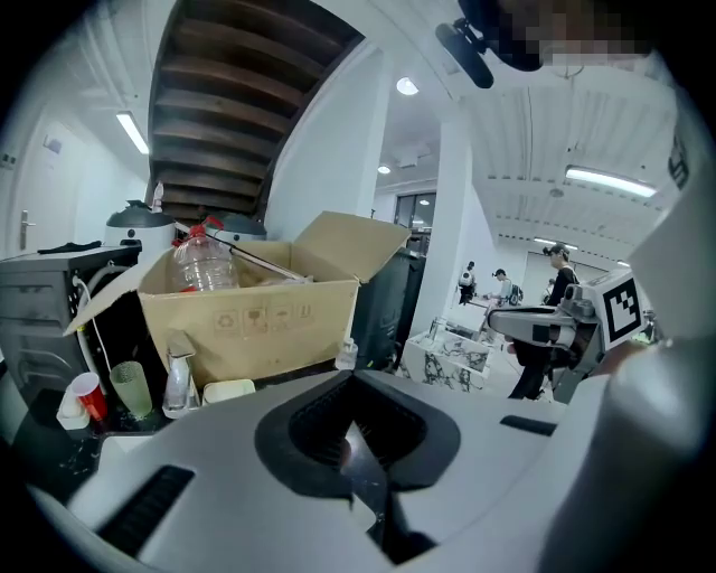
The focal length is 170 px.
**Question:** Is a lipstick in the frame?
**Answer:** No

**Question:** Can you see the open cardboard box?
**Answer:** Yes

